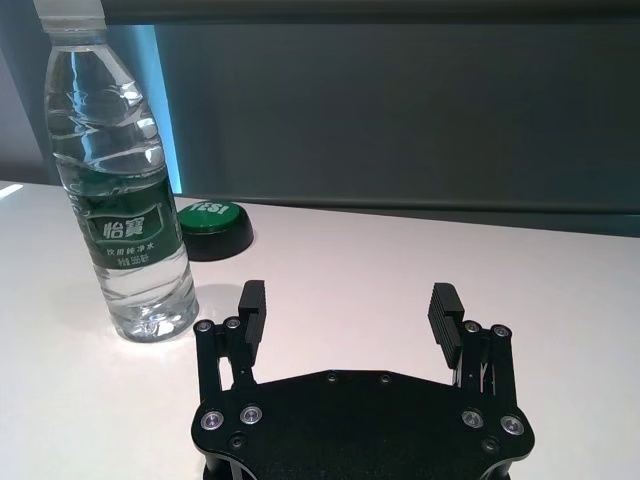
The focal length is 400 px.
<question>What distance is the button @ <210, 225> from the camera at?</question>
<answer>Estimated at 38.9 cm.</answer>
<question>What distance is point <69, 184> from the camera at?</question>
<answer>Estimated at 23.7 cm.</answer>
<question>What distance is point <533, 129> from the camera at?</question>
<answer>Estimated at 87.6 cm.</answer>
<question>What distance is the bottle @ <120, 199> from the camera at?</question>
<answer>Estimated at 24.0 cm.</answer>
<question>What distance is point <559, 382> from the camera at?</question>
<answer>Estimated at 26.5 cm.</answer>
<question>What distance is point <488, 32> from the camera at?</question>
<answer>Estimated at 79.3 cm.</answer>
